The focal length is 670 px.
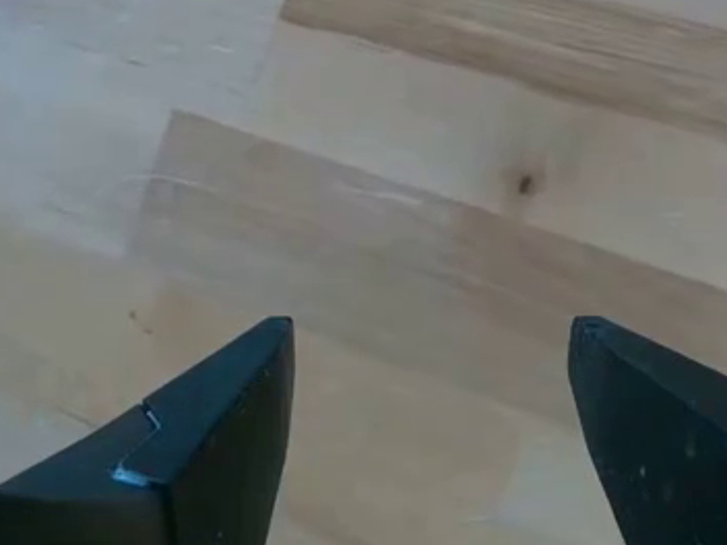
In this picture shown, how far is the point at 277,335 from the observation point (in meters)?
0.10

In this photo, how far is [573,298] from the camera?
0.16 m

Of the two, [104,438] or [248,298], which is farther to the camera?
[248,298]

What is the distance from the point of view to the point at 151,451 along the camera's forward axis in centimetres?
6.6

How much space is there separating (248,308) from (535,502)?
0.09 metres

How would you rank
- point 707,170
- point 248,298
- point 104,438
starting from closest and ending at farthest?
point 104,438 → point 707,170 → point 248,298

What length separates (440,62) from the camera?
16.7 centimetres

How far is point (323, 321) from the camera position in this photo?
175 millimetres

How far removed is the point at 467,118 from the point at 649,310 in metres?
0.06

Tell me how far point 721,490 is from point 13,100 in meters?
0.19

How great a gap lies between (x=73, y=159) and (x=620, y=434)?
0.515ft

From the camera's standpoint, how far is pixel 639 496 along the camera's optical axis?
0.09m

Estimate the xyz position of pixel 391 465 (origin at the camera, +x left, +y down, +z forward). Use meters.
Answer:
(-0.007, 0.049, 0.174)

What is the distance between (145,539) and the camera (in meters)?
0.06

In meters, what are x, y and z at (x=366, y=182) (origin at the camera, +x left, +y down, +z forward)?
(-0.001, -0.023, 0.171)

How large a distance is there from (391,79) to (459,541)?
118mm

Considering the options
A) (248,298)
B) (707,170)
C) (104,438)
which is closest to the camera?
(104,438)

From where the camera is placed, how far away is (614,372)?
9.0cm

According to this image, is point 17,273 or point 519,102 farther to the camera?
point 17,273

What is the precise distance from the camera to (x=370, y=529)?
17.5 cm

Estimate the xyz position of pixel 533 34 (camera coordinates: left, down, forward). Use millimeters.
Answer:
(-42, -59, 162)

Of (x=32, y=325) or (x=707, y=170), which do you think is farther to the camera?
(x=32, y=325)

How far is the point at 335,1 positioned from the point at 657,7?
80 millimetres
